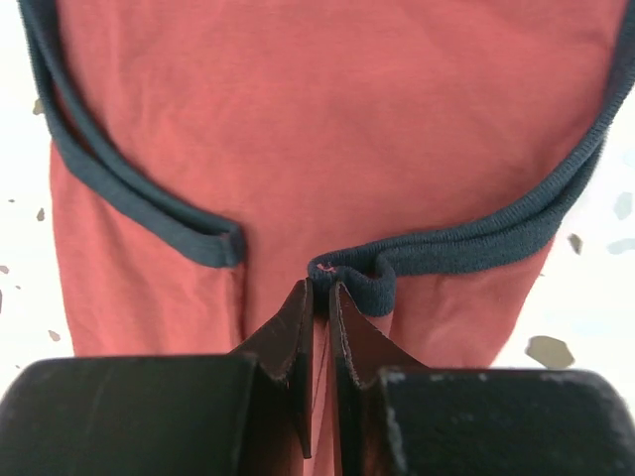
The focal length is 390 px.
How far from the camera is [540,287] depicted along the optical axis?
17.3 cm

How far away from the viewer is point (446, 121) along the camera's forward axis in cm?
16.5

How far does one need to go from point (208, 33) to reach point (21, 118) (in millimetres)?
131

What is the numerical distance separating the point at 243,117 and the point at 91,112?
0.293 feet

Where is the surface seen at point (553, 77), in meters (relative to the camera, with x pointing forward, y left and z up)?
(0.151, -0.089, 0.065)

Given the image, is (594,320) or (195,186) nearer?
(594,320)

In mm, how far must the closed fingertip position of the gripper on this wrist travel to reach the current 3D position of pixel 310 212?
54

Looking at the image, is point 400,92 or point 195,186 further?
point 195,186

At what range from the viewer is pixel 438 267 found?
0.169m

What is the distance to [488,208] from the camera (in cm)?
16.9

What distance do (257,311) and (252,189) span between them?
0.217 ft

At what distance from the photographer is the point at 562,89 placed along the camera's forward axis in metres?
0.151

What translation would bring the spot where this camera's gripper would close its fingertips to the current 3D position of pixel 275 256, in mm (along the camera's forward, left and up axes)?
(53, 25, 12)

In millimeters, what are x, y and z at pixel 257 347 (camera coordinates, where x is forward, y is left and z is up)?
(83, 14, -22)

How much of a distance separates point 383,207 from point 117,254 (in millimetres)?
153

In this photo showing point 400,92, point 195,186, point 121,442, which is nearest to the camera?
point 121,442

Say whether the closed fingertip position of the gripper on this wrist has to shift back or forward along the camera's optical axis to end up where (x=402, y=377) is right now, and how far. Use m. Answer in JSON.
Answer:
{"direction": "back", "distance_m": 0.117}

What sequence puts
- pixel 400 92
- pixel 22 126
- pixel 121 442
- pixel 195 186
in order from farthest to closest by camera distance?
pixel 22 126 → pixel 195 186 → pixel 400 92 → pixel 121 442

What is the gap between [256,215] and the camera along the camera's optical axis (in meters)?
0.199

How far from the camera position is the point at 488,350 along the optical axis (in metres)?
0.182

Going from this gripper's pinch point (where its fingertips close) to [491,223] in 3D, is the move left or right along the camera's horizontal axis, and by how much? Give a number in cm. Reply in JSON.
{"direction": "right", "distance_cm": 7.0}

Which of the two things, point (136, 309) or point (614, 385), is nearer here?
point (614, 385)

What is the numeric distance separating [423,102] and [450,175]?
33 millimetres

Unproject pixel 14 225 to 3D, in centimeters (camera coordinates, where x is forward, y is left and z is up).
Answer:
(24.7, 19.9, 1.2)

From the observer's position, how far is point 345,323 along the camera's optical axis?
3.89 inches

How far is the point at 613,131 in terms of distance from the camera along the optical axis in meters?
0.151
